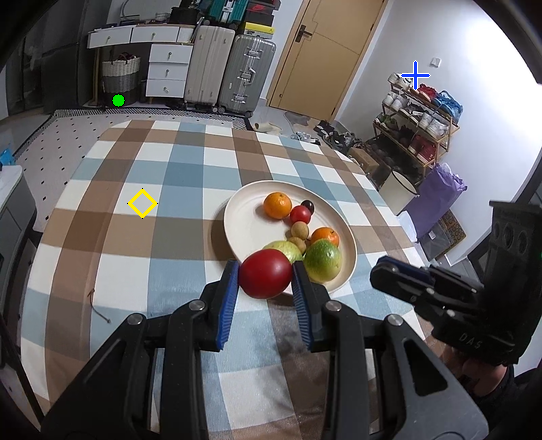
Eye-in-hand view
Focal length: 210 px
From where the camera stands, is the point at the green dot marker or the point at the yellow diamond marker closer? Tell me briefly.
The point at the yellow diamond marker, I think.
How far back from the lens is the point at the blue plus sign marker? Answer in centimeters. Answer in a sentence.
It's 124 cm away.
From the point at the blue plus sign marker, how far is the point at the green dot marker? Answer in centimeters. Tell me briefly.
Roughly 265 cm.
